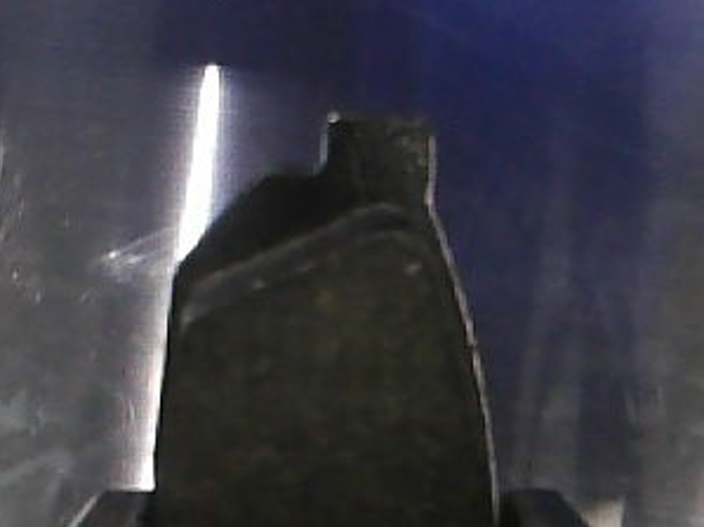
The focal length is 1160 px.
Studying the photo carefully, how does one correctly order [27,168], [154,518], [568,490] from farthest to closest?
[27,168] > [568,490] > [154,518]

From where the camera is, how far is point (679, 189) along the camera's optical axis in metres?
0.408

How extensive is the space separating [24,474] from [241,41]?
0.181 m

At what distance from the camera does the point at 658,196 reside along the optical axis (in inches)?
16.04

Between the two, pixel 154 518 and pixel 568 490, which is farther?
pixel 568 490

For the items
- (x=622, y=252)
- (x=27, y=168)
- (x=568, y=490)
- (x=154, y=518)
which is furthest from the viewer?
(x=27, y=168)

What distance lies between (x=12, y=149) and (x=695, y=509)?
0.270 meters

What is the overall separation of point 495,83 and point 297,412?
334 millimetres

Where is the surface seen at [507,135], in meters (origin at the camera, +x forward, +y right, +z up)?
(0.423, 0.056, 0.046)

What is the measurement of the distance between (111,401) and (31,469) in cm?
3.4

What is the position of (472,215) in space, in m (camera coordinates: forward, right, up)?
(0.410, 0.042, 0.017)

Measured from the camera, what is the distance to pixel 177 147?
429 millimetres

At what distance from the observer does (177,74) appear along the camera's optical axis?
44.3 cm

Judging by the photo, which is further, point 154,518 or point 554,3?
point 554,3

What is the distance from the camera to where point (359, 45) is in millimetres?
444

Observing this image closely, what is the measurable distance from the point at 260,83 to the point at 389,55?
1.97 inches

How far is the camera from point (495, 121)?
0.426 meters

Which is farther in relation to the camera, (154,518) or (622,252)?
(622,252)

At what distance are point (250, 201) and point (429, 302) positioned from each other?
2.4 cm

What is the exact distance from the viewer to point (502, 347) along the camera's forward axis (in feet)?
1.274

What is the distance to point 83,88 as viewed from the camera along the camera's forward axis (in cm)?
44.3

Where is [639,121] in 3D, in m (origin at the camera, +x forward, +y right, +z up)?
(0.421, 0.103, 0.051)

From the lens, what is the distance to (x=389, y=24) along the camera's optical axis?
448 millimetres
